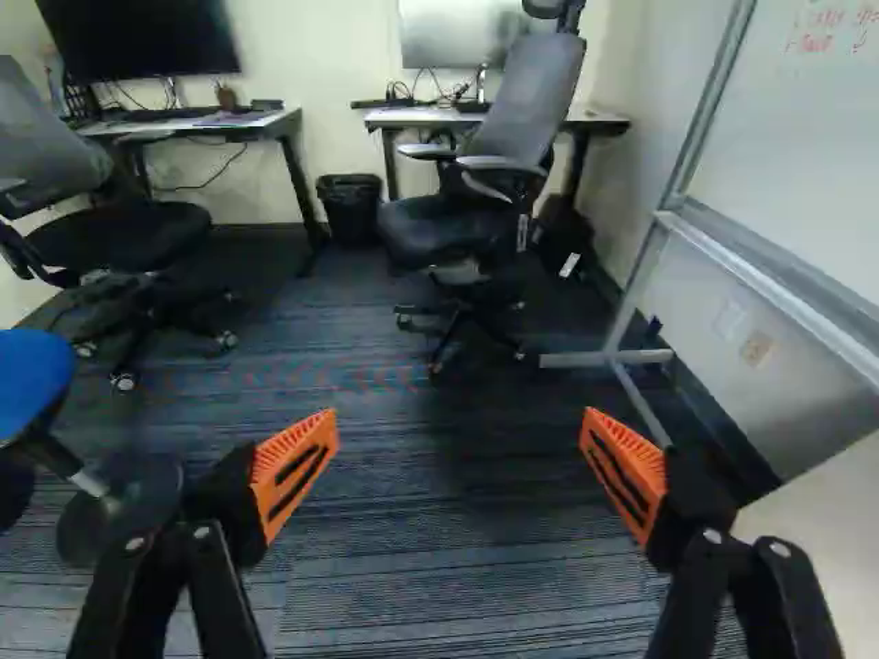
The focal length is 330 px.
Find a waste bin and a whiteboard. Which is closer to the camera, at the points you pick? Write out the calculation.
Waste bin: pixel (349, 195), depth ≈ 195.2 cm
Whiteboard: pixel (789, 164), depth ≈ 59.8 cm
Depths: 59.8 < 195.2
Answer: whiteboard
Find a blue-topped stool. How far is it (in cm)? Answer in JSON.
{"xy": [129, 494], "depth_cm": 88.1}
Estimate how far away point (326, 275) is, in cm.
192.8
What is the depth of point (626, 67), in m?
1.533
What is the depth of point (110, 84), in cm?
167.8
